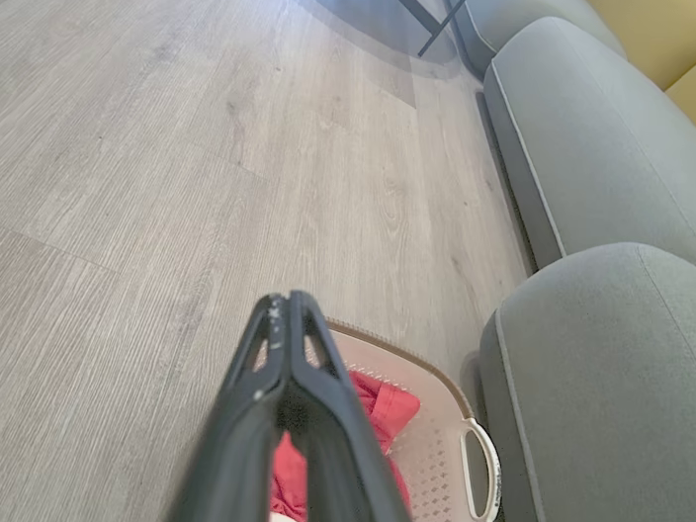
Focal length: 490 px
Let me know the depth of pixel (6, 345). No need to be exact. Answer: 47 cm
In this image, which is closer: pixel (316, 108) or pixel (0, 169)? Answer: pixel (0, 169)
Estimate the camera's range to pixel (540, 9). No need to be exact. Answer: 174 cm
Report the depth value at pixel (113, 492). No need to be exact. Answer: 45 cm
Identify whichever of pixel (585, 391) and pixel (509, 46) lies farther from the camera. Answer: pixel (509, 46)
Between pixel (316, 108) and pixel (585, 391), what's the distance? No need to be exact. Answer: 79 cm
